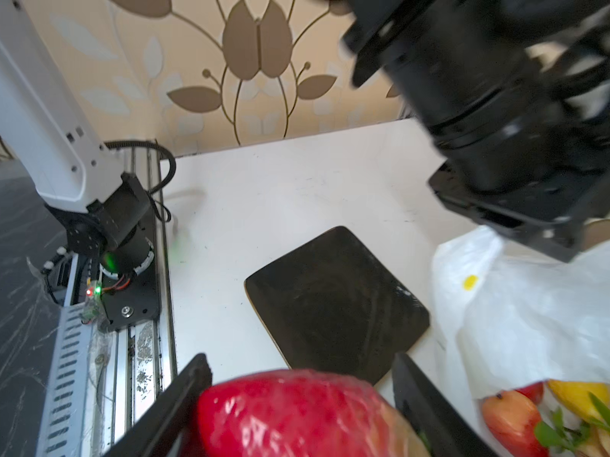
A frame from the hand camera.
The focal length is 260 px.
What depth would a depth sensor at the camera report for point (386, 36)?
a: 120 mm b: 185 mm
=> a
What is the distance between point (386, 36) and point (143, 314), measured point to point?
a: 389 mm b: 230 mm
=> a
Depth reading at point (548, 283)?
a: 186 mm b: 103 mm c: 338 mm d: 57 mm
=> a
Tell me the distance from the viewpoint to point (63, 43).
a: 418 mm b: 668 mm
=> a
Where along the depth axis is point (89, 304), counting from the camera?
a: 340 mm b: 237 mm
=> a
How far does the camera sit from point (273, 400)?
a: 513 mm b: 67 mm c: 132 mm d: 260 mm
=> b
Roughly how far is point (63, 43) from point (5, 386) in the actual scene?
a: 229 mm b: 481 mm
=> b
